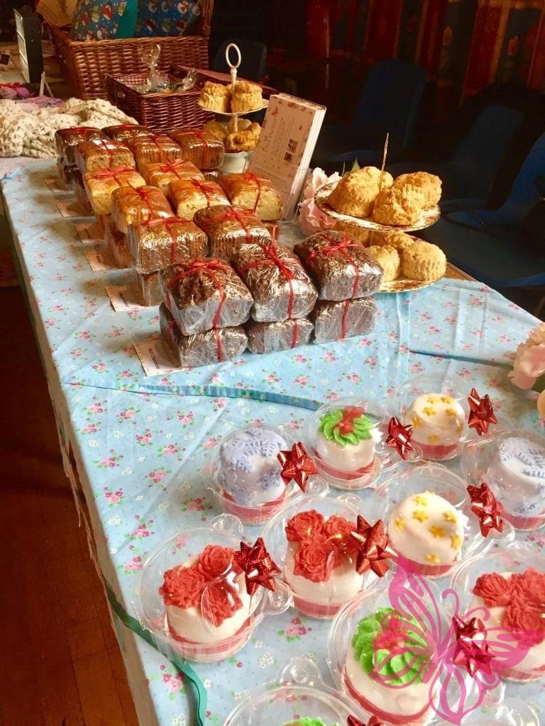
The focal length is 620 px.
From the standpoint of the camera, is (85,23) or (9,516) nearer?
(9,516)

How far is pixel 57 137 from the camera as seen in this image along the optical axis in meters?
1.94

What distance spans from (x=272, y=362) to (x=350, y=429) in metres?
0.33

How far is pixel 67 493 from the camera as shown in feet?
6.47

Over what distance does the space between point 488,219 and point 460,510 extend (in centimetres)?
191

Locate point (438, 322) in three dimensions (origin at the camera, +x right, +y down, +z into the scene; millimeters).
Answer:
(379, -93, 1413)

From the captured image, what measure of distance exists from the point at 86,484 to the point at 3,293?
2190 mm

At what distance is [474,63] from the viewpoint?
2986 mm

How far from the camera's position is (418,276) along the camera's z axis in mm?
1496

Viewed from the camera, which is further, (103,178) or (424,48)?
(424,48)

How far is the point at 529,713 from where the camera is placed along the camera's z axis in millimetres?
675

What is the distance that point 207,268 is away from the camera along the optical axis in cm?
118

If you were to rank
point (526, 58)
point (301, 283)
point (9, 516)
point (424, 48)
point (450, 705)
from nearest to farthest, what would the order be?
point (450, 705), point (301, 283), point (9, 516), point (526, 58), point (424, 48)

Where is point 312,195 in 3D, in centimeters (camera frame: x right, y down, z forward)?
(11, -47, 173)

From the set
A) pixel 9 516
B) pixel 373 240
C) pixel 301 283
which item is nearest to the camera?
pixel 301 283

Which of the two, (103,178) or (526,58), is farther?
(526,58)

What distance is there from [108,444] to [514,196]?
2083mm

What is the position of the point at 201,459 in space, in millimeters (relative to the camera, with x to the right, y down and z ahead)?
(-116, 159, 1018)

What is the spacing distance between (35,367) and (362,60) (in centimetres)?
279

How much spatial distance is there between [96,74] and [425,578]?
2.70 m

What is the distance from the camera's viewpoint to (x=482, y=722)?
2.13ft

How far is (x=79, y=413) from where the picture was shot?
43.4 inches

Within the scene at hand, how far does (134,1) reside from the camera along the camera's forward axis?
292 cm
